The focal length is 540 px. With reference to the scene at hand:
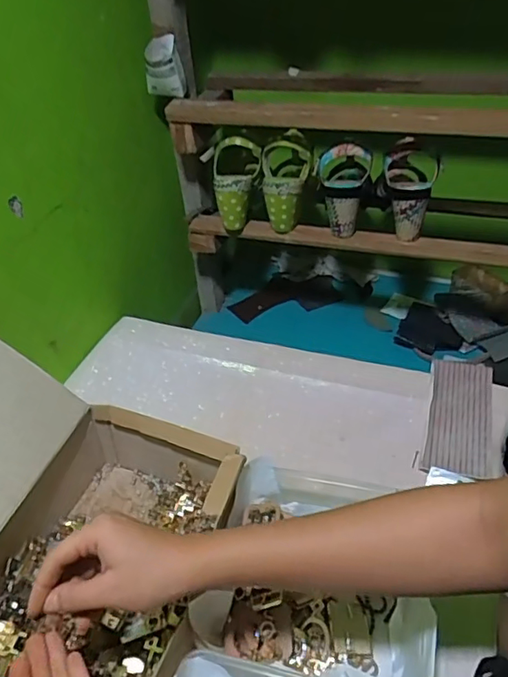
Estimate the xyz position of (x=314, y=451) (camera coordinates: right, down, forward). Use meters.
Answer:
(0.078, 0.147, 0.701)

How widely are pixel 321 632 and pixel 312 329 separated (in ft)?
2.206

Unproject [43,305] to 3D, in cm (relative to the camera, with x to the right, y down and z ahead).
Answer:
(-29.2, -4.5, 74.9)

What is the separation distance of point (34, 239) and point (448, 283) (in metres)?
0.866

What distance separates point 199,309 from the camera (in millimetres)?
1173

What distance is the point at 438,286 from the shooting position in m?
1.204

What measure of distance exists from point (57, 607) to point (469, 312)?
0.911m

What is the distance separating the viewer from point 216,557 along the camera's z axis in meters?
0.374

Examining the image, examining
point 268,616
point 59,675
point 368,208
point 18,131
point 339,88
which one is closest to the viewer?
point 59,675

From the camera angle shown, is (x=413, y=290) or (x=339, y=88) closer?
(x=339, y=88)

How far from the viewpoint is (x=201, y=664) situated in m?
0.454

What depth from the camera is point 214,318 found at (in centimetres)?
112.1

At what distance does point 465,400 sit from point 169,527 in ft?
1.378

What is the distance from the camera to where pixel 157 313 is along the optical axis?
106.8cm

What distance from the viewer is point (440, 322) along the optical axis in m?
1.050

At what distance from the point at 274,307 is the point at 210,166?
35.1 centimetres

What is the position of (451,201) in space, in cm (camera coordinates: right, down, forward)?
(34.8, -24.1, 95.6)

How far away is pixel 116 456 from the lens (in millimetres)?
685

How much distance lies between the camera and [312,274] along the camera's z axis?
1241mm

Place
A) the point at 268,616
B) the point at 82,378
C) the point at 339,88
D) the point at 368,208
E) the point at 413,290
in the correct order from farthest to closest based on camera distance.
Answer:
the point at 413,290 > the point at 368,208 > the point at 339,88 > the point at 82,378 > the point at 268,616

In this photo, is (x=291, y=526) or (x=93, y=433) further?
(x=93, y=433)

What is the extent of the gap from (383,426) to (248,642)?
32.1cm

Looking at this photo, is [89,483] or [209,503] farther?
[89,483]
